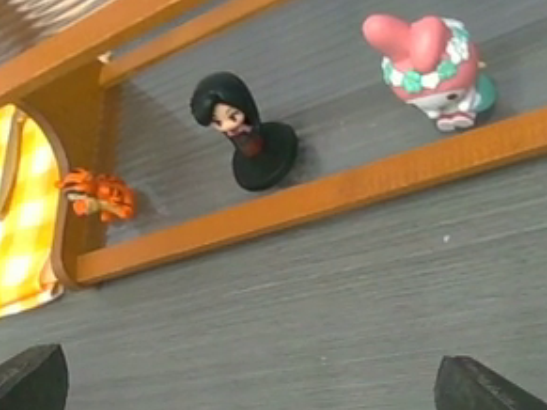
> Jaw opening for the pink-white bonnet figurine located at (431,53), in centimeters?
4.2cm
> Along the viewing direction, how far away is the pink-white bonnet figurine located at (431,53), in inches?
Somewhere near 13.0in.
